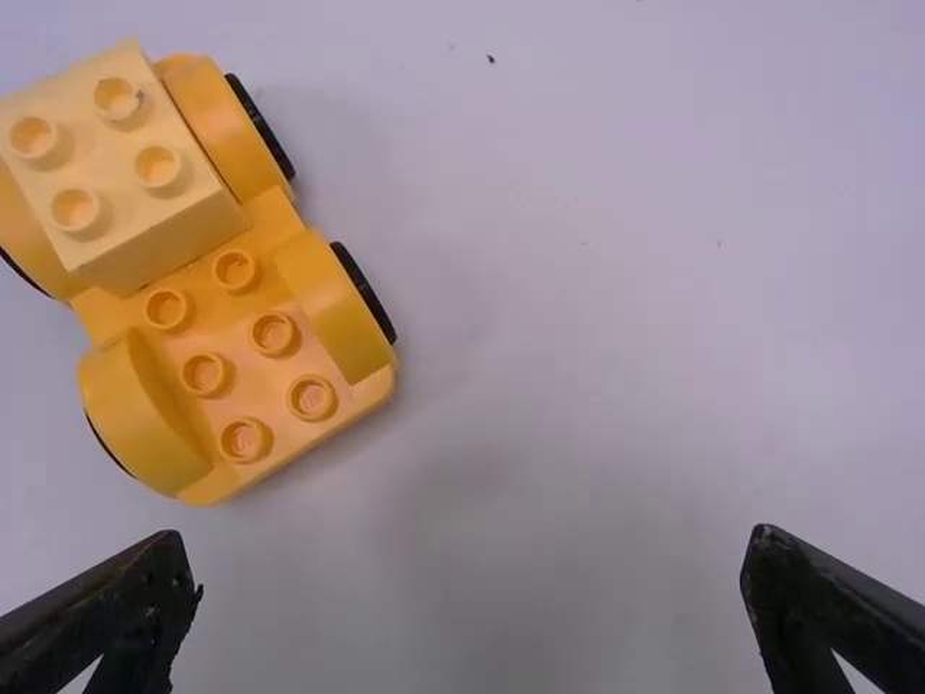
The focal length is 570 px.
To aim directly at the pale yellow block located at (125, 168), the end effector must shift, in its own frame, up.
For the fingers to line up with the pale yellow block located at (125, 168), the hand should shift 0.065 m left.
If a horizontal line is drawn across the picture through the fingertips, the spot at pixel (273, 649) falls below it.
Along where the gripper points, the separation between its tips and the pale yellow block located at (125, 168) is 0.040 m.
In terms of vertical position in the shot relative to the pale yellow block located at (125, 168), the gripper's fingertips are further down.
